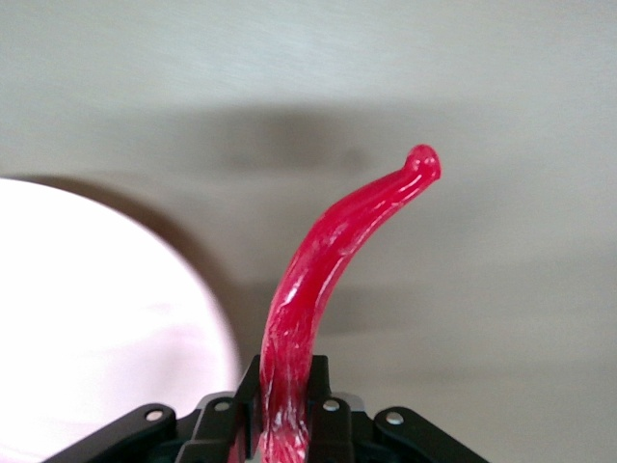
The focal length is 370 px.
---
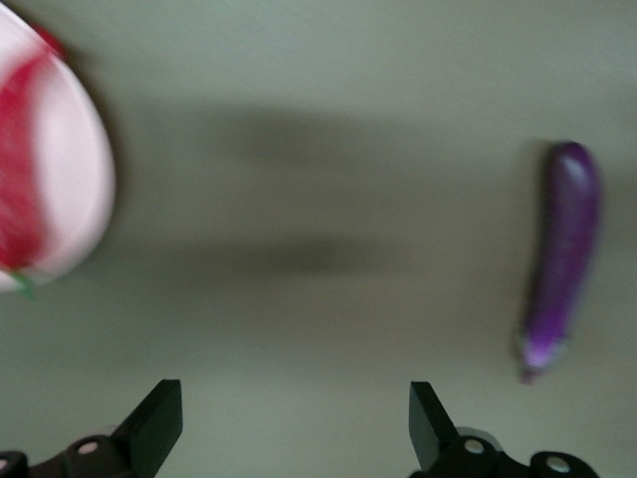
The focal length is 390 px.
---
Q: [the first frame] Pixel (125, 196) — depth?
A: 18.6 cm.
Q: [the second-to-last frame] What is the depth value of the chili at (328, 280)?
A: 12.8 cm.
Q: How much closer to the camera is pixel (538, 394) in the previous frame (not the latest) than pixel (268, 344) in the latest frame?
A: 11.1 cm.
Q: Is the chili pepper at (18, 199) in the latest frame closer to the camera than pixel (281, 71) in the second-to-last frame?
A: No.
